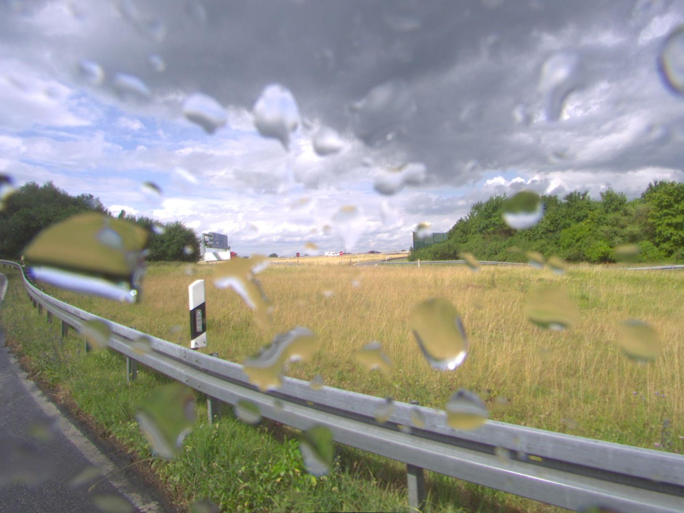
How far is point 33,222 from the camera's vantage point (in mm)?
57326

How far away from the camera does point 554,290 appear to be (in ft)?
68.4

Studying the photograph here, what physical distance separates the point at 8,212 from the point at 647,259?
7926 cm

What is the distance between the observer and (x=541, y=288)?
21.0 metres

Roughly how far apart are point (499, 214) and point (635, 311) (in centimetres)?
5426

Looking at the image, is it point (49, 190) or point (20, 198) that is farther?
point (49, 190)

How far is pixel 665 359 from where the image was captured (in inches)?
277

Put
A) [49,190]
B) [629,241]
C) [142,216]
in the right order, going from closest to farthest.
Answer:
[629,241] < [49,190] < [142,216]

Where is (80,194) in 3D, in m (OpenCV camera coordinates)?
(-40.47, -9.16, 66.31)

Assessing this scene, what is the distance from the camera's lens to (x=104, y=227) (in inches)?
2643

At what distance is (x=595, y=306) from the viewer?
1665 centimetres

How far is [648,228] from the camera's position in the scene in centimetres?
4619

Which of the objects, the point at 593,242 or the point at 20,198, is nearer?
the point at 593,242

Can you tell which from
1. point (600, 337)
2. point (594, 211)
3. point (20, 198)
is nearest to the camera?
point (600, 337)

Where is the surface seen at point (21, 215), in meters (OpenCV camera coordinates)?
(-43.20, -5.31, 57.99)

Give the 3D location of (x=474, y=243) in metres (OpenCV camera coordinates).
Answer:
(21.25, -1.98, 66.65)

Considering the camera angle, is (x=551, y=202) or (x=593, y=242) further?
(x=551, y=202)

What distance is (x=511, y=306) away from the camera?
51.6 ft

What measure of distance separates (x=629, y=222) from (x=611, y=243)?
10.6ft

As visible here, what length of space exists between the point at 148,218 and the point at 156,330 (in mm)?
71062

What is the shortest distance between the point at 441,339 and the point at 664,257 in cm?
4769

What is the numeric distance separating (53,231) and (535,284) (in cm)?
6428

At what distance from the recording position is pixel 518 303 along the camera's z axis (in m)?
16.9
